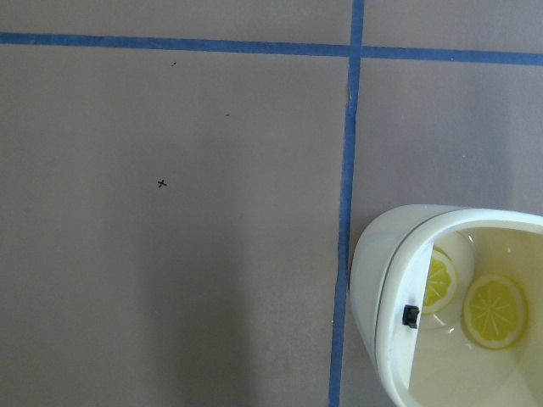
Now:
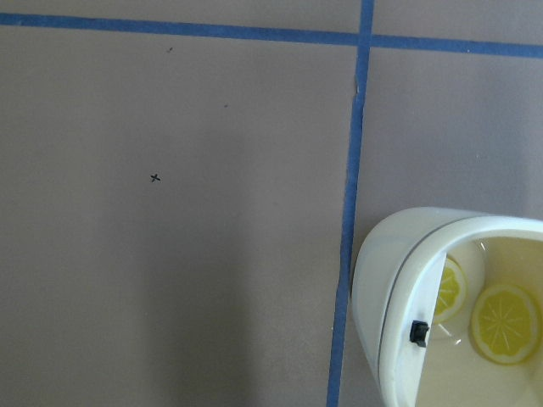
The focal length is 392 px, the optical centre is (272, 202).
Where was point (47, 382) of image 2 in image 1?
[63, 380]
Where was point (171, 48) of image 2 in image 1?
[175, 63]
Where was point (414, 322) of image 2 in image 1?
[406, 307]
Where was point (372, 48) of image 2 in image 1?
[362, 59]
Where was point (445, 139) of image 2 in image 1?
[432, 141]
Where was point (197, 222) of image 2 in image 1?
[203, 224]
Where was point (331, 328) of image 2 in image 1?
[331, 321]
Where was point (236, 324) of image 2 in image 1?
[242, 320]
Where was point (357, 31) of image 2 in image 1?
[348, 43]
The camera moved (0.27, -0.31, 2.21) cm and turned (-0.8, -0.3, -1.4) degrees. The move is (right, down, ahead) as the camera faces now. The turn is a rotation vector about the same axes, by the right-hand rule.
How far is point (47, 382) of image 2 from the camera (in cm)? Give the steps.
In image 1: (63, 380)
Lens distortion: small
Without the rotation = (63, 380) rotated by (0.8, 0.3, 1.4) degrees = (63, 368)
Parallax in x = 63 - 47 = 16 px
Pixels from centre = 63 - 272 = -209 px
Depth = (focal length × move right - pixels from centre × move ahead) / parallax = (392 × 0.27 - (-209) × 2.21) / 16 = (105.84 - (-461.89)) / 16 = 567.73 / 16 = 35.5 cm
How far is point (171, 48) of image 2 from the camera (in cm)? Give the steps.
In image 1: (175, 63)
Lens distortion: small
Without the rotation = (175, 63) rotated by (0.8, 0.3, 1.4) degrees = (180, 55)
Parallax in x = 180 - 171 = 9 px, too small to triangulate
Estimated depth ≈ 32.7 cm
